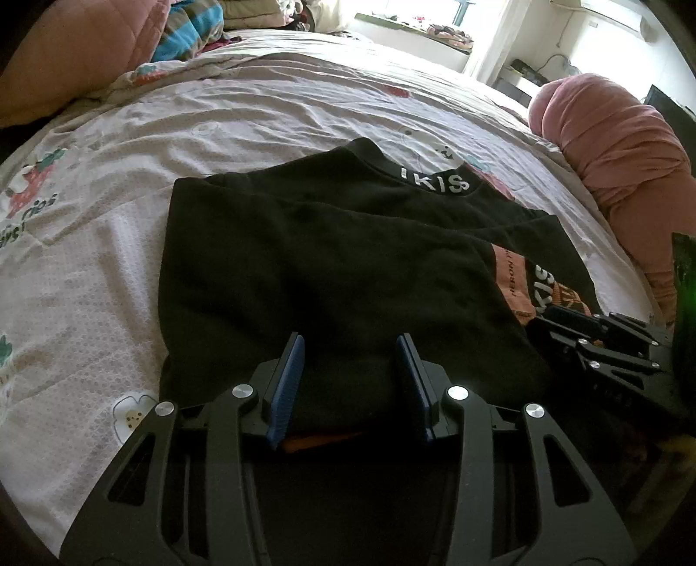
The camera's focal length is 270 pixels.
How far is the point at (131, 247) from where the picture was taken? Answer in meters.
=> ~0.132 m
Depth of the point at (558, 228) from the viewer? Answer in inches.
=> ~10.0 in
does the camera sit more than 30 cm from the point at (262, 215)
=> no
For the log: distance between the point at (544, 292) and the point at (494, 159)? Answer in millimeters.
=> ~275 mm
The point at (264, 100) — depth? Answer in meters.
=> ~0.275 m
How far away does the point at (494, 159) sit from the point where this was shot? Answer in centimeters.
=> ~35.4 cm
